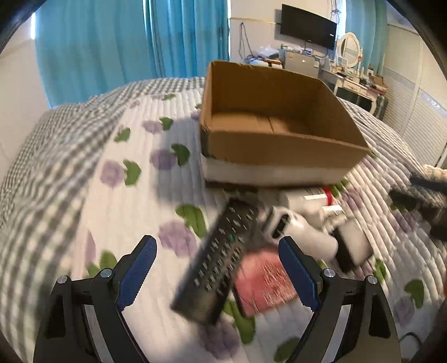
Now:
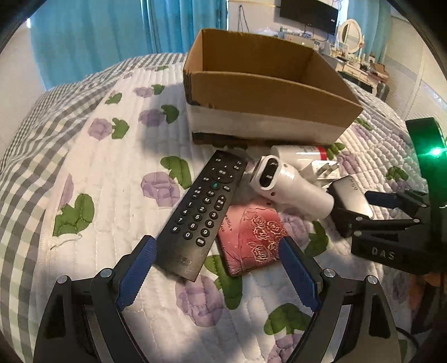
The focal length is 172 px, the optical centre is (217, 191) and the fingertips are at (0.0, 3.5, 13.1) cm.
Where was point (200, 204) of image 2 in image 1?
[218, 256]
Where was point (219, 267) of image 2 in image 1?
[235, 311]
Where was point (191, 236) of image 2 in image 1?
[211, 288]
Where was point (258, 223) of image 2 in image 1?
[269, 270]
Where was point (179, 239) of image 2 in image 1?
[200, 290]
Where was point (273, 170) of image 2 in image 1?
[285, 225]
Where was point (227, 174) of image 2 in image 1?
[241, 224]
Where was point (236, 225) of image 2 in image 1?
[249, 272]
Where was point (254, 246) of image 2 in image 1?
[265, 291]
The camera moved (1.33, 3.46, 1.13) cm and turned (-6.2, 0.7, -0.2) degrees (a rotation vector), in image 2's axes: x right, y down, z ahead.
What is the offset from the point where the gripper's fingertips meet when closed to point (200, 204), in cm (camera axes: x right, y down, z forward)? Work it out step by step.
In image 1: (218, 256)
Lens distortion: too large to triangulate
Depth ≈ 14.9 cm
Right of the camera = (x - centre x) × depth / focal length = (200 - 217) × 14.9 / 172 = -1.5 cm
Down from the camera = (y - centre y) × depth / focal length = (204 - 191) × 14.9 / 172 = 1.1 cm
From the fingertips = (right, down, depth) - fingertips = (-1.5, 1.1, 14.9) - (0.0, 3.5, 13.1) = (-1.5, -2.4, 1.8) cm
Between the fingers? no
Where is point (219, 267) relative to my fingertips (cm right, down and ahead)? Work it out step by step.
In image 1: (235, 311)
Lens distortion: too large to triangulate
Depth ≈ 13.5 cm
Right of the camera ≈ 0.2 cm
Down from the camera ≈ 6.5 cm
From the fingertips = (right, down, depth) - fingertips = (0.2, 6.5, 13.5) - (0.0, 3.5, 13.1) = (0.2, 3.0, 0.4) cm
Between the fingers? no
